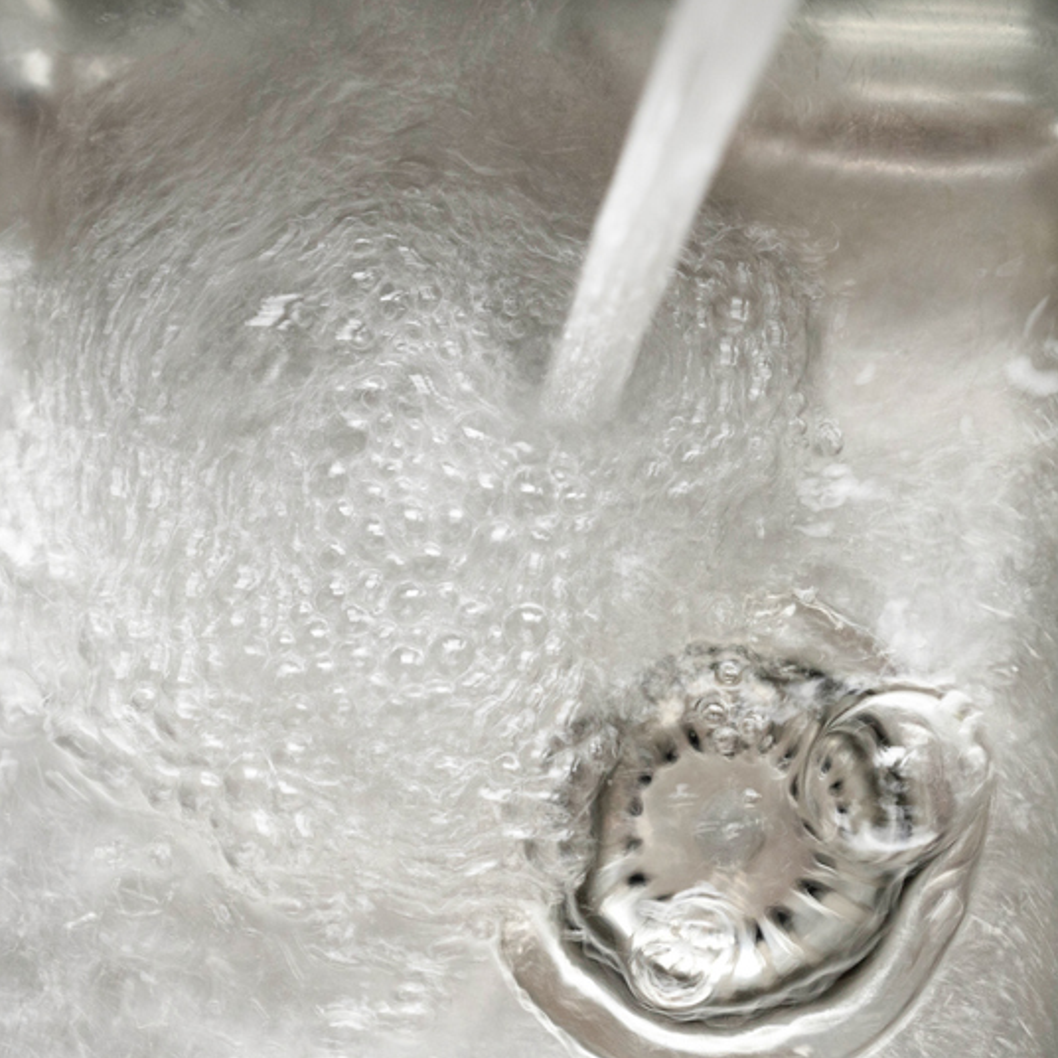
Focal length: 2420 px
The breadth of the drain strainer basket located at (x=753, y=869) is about 11.3 centimetres.
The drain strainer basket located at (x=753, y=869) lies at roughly 54.2 centimetres from the camera.
